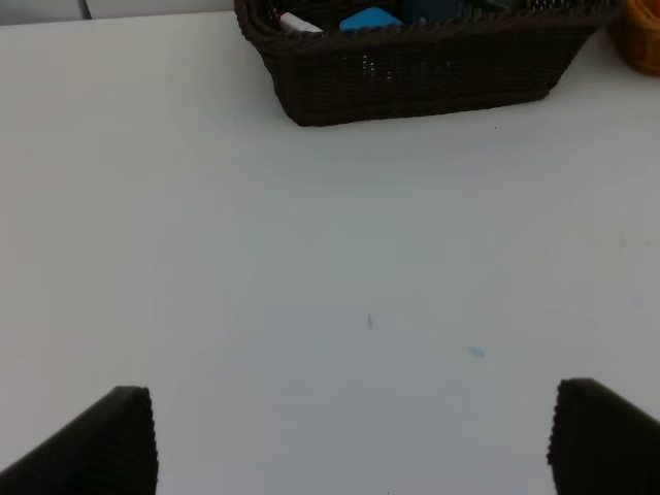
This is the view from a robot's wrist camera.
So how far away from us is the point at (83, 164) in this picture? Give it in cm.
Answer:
The point at (83, 164) sits about 47.8 cm away.
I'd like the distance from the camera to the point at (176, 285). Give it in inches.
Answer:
16.2 in from the camera.
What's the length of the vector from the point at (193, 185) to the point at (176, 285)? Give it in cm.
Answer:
Roughly 9.2 cm.
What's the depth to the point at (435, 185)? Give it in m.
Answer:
Depth: 0.475 m.
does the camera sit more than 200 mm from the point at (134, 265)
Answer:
Yep
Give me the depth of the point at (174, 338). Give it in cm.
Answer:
I'd estimate 38.6 cm.
